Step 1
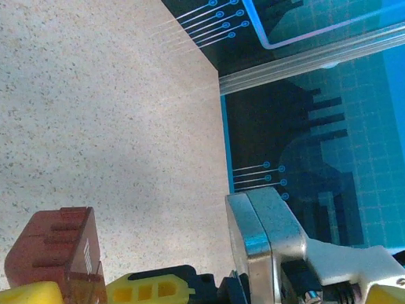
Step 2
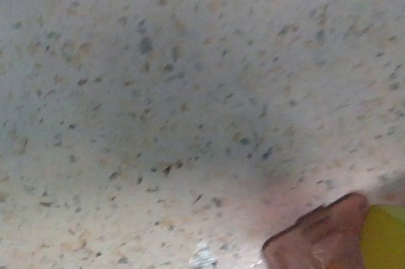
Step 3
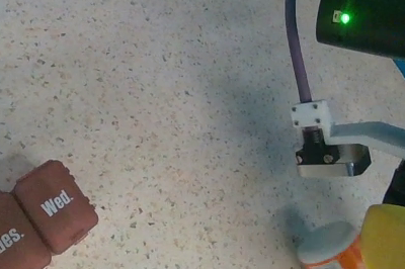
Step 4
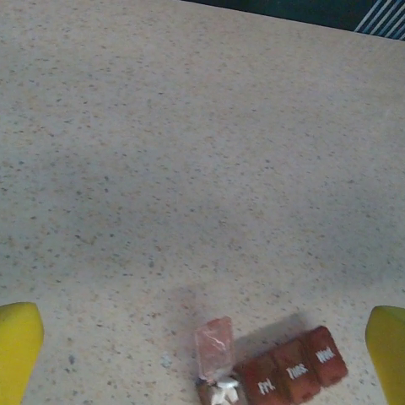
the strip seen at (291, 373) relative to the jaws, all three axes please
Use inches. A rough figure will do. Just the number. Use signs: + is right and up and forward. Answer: +3, -6, +3
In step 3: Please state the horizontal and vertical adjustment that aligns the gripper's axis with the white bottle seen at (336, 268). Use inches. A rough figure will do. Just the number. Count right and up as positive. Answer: +4, -6
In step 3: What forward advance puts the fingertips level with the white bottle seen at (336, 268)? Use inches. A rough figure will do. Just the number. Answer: 4
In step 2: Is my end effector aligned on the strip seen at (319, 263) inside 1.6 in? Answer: no
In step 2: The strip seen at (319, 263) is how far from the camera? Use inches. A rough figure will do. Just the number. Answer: 5
